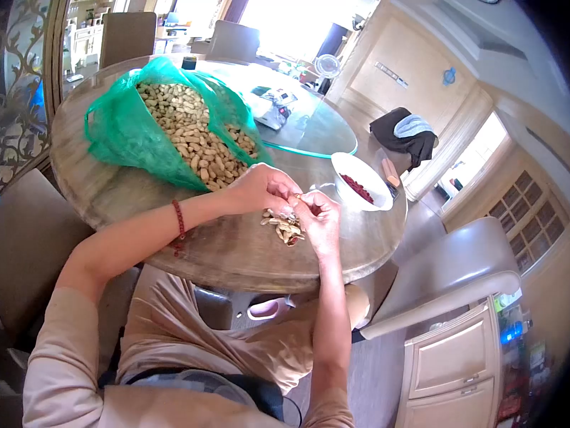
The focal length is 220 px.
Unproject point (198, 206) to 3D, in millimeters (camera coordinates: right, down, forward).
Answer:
(-117, -11, 280)

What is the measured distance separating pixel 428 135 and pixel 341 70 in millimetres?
1573

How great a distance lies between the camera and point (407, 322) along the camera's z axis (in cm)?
59.0

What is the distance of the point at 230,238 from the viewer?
34.3 cm

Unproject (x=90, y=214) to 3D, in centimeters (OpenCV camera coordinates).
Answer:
(-31.9, -0.2, 25.6)

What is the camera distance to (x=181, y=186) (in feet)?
1.106

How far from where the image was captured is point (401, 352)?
3.819 feet

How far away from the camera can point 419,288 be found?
712mm

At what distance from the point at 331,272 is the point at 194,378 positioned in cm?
29.0

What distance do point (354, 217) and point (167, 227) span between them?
1.390 feet

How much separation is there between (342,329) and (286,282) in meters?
0.134

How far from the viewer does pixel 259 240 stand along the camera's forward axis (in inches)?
14.25

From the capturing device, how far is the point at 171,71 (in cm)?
36.1

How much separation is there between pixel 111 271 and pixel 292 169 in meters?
0.441

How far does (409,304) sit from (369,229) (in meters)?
0.388

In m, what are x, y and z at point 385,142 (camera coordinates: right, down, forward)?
(0.658, -0.456, 1.262)

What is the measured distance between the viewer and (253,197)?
306 mm

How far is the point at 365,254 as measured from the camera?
46.4 cm
